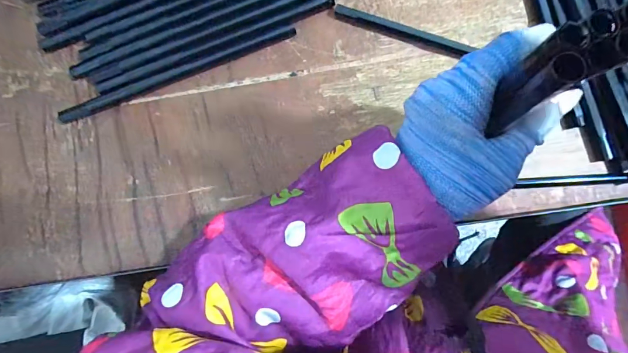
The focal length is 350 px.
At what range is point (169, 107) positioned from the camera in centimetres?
33.1

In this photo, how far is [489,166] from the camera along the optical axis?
18.3cm

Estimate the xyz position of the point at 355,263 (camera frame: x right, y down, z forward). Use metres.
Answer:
(0.025, 0.052, 0.209)

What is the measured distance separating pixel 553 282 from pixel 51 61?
54.8 cm

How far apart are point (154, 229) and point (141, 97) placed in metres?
0.124

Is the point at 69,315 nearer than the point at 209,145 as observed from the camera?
No

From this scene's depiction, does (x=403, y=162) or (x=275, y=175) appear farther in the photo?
(x=275, y=175)

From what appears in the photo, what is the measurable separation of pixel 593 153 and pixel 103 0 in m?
0.491

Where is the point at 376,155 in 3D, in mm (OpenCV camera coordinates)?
(36, -12, 203)

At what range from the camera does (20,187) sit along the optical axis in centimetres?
32.8

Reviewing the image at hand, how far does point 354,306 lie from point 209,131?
0.664 feet

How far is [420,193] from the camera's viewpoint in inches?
7.42

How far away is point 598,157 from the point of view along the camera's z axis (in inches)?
11.60

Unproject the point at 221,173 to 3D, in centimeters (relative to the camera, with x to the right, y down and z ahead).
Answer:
(-8.5, -0.2, 32.2)

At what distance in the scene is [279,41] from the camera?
13.03 inches

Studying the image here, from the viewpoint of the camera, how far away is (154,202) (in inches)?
12.60

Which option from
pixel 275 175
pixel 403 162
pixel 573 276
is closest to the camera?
pixel 403 162

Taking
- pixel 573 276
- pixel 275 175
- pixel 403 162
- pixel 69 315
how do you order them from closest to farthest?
pixel 403 162 < pixel 275 175 < pixel 573 276 < pixel 69 315

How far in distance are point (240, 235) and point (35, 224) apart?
0.220 m

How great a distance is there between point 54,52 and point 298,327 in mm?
342

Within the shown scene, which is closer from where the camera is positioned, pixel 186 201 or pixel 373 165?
pixel 373 165

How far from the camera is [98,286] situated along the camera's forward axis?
39.6 cm

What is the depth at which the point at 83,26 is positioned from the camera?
0.357 m
